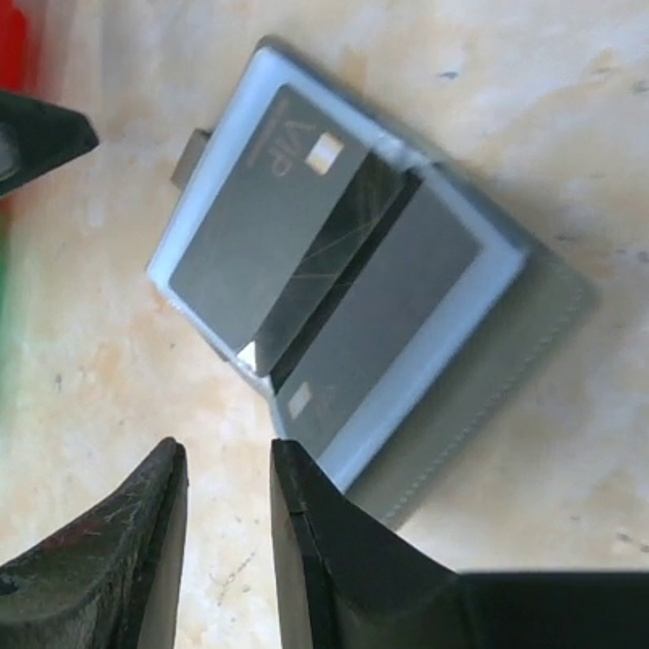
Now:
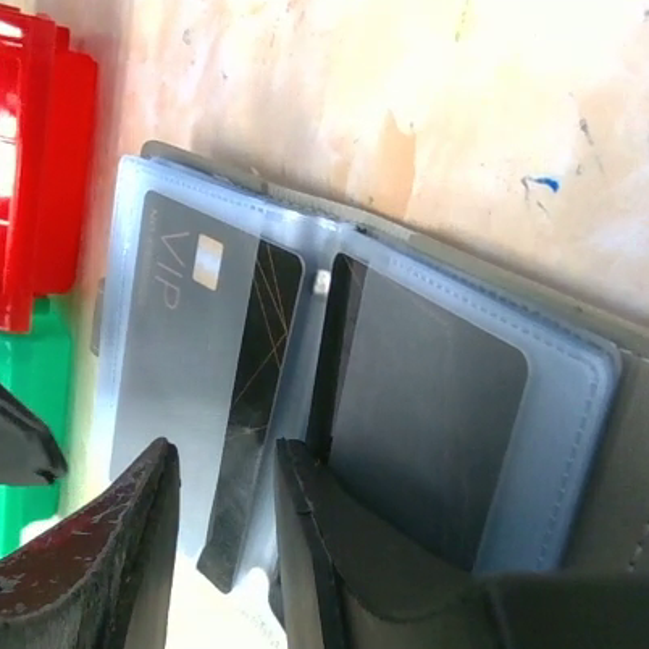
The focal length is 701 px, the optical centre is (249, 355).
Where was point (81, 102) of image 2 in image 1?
[15, 48]
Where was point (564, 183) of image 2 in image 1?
[458, 75]
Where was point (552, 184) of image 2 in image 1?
[452, 77]
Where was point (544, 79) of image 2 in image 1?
[444, 26]
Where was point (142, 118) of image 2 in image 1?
[94, 60]
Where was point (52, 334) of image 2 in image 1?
out of view
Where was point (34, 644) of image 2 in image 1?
on the gripper
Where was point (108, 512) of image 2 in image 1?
on the gripper
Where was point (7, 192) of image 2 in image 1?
out of view
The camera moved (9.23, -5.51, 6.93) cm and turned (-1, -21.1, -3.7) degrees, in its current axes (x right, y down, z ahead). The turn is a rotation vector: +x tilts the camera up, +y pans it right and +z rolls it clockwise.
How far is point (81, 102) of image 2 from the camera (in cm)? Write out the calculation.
Match in image 1: (15, 48)
Lens distortion: small
With the camera's turn undone = (15, 48) rotated by (1, 21.1, 3.7) degrees = (300, 42)
Disparity in x = 300 − 81 = 219 px
Pixels from centre = 300 − 249 = 51 px
Depth = (focal length × move right − pixels from centre × move ahead) ÷ disparity = (701 × 9.23 − 51 × 6.93) ÷ 219 = (6470.23 − 353.43) ÷ 219 = 6116.8 ÷ 219 = 27.9 cm
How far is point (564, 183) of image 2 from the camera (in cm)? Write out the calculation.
Match in image 1: (458, 75)
Lens distortion: small
With the camera's turn undone = (458, 75) rotated by (1, 21.1, 3.7) degrees = (819, 24)
Disparity in x = 819 − 564 = 255 px
Pixels from centre = 819 − 249 = 570 px
Depth = (focal length × move right − pixels from centre × move ahead) ÷ disparity = (701 × 9.23 − 570 × 6.93) ÷ 255 = (6470.23 − 3950.1) ÷ 255 = 2520.13 ÷ 255 = 9.9 cm
